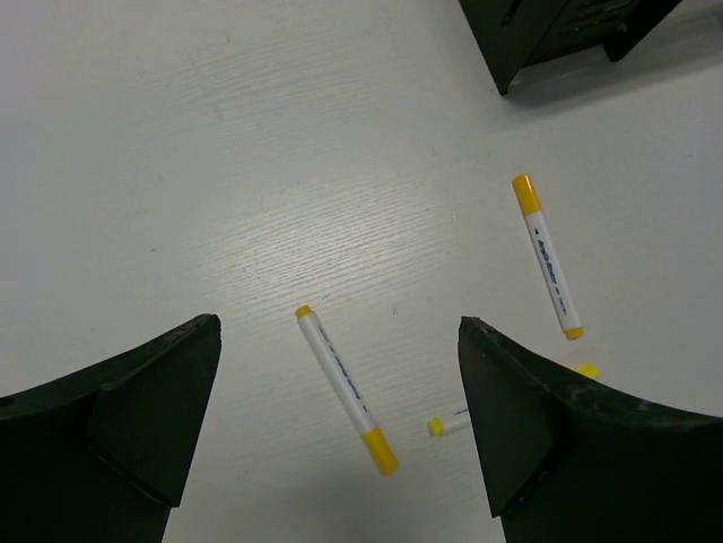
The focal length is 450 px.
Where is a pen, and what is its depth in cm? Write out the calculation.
Pixel: (345, 387)
Edges: (300, 307), (392, 472)
Apparent size = sqrt((392 - 300)**2 + (472 - 307)**2) = 189 px
Physical size ~ 12.4 cm
Distance from the camera = focal length * physical size / apparent size = 450 * 12.4 / 189 = 29.5 cm
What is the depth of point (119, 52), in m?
0.328
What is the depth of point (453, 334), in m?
0.309
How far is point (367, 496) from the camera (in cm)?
28.8
